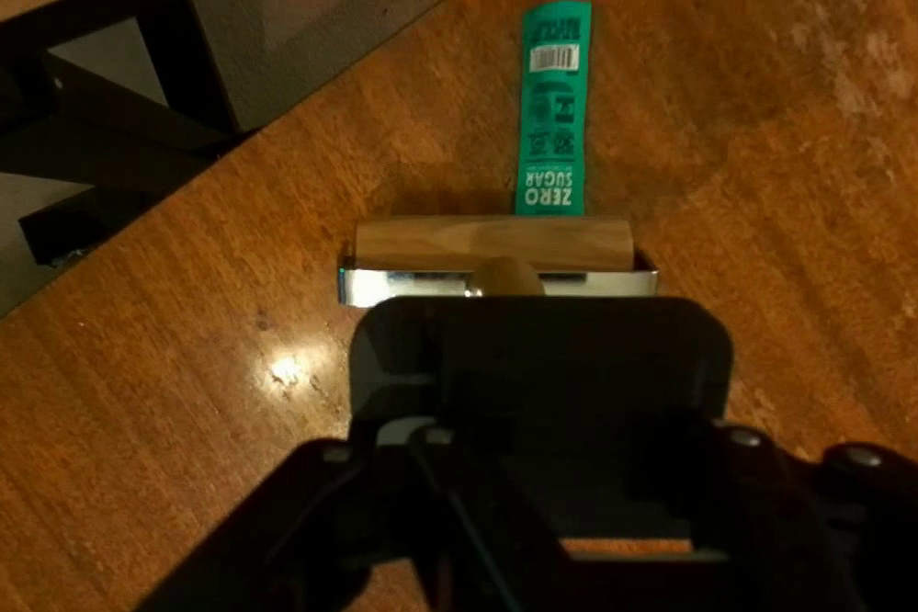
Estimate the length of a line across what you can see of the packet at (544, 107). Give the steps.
Physical size: about 3.1 cm
Endpoints: (520, 106), (586, 109)
Size in pixels = sqrt((586 - 520)^2 + (109 - 106)^2) = 66 px
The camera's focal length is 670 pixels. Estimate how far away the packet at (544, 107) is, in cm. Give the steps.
Depth = focal length * physical size / size in pixels = 670 * 3.1 / 66 = 31.5 cm
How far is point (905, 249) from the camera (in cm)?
33.2
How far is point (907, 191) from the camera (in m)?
0.33
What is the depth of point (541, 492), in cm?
14.3
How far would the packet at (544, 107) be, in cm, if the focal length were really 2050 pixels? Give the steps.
Depth = focal length * physical size / size in pixels = 2050 * 3.1 / 66 = 96.3 cm
